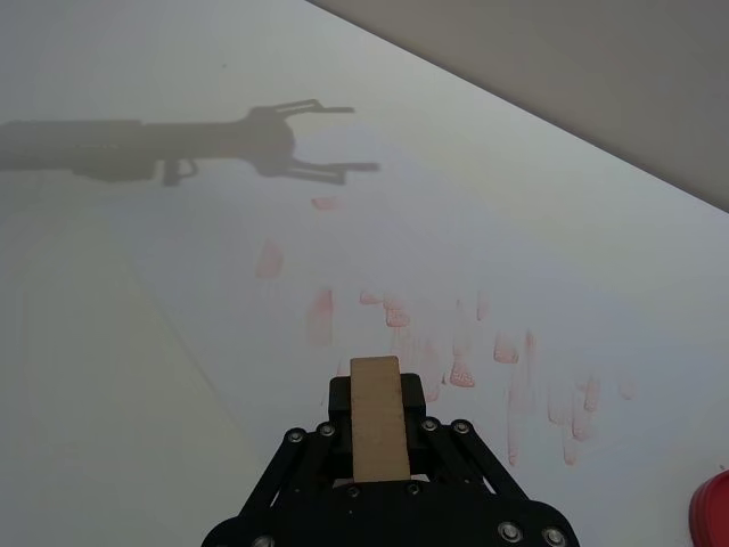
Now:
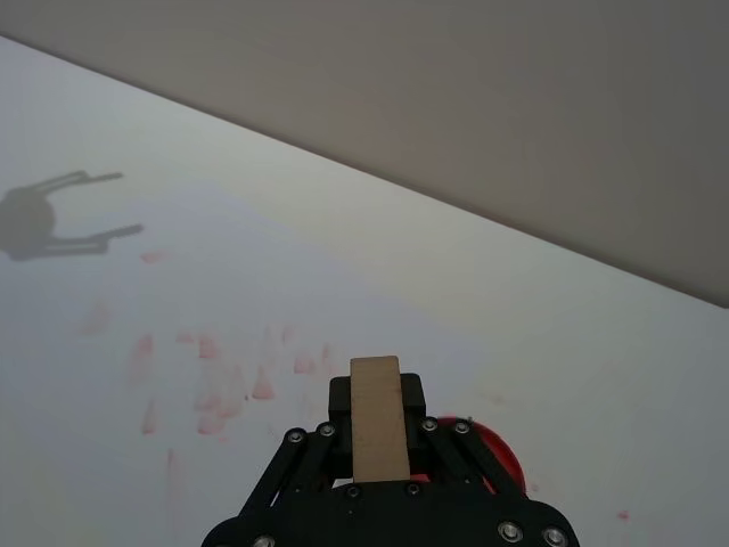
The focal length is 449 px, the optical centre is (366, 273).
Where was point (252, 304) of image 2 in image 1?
[497, 275]
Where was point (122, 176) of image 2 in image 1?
[353, 111]
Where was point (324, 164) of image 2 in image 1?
[562, 138]
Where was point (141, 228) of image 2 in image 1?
[376, 168]
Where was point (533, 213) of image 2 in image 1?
out of view
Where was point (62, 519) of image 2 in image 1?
hidden
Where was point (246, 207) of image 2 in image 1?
[483, 168]
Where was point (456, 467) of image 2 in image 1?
on the gripper
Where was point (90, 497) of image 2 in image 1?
hidden
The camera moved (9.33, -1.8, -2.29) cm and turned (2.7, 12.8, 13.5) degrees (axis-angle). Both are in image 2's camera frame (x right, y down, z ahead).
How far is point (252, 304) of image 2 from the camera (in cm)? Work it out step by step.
Same point in image 1: (497, 275)
Lens distortion: small
With the camera's turn undone = (497, 275) rotated by (-2.7, -12.8, -13.5) degrees = (393, 278)
Parallax in x = 393 − 252 = 141 px
Pixels from centre = 393 − 366 = 27 px
Depth = (focal length × move right − pixels from centre × move ahead) / parallax = (449 × 9.33 − 27 × (-2.29)) / 141 = (4189.17 − (-61.83)) / 141 = 4251 / 141 = 30.1 cm
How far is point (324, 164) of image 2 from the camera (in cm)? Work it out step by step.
Same point in image 1: (562, 138)
Lens distortion: small
With the camera's turn undone = (562, 138) rotated by (-2.7, -12.8, -13.5) degrees = (420, 140)
Parallax in x = 420 − 324 = 96 px
Pixels from centre = 420 − 366 = 54 px
Depth = (focal length × move right − pixels from centre × move ahead) / parallax = (449 × 9.33 − 54 × (-2.29)) / 96 = (4189.17 − (-123.66)) / 96 = 4312.83 / 96 = 44.9 cm
